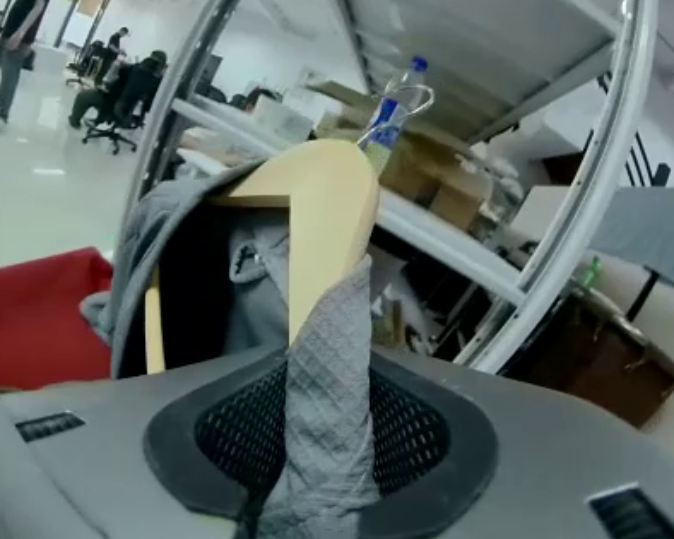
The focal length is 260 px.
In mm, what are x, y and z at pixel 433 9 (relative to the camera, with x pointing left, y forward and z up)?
(-226, 368, 553)

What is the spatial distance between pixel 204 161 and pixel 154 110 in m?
0.925

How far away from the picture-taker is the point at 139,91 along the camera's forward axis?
198.4 centimetres

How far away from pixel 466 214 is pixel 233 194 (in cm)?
57.2

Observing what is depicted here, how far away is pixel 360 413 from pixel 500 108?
96.1 cm

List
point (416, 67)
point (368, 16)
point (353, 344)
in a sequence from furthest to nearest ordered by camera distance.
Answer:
point (368, 16) → point (416, 67) → point (353, 344)

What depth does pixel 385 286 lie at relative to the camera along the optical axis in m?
0.852

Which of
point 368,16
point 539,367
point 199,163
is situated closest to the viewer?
point 368,16

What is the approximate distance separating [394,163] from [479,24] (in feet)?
1.210

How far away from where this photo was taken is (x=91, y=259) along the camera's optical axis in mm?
371

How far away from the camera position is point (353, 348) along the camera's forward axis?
0.096m

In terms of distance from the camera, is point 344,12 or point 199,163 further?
point 199,163

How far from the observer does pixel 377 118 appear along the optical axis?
0.382 m

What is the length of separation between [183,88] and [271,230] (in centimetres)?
36.1

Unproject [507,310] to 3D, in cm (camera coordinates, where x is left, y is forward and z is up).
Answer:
(-22.5, 31.9, -6.3)

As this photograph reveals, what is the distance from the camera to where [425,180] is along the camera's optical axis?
1.798ft

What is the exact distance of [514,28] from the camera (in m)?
0.307

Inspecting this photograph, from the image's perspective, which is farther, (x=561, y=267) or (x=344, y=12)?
(x=344, y=12)

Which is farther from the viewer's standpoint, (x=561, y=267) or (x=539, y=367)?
(x=539, y=367)

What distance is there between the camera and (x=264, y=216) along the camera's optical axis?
0.132 m

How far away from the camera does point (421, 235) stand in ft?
1.023

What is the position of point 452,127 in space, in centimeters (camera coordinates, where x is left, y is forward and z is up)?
(-59.3, 110.2, 68.5)

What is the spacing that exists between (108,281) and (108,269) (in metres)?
0.024
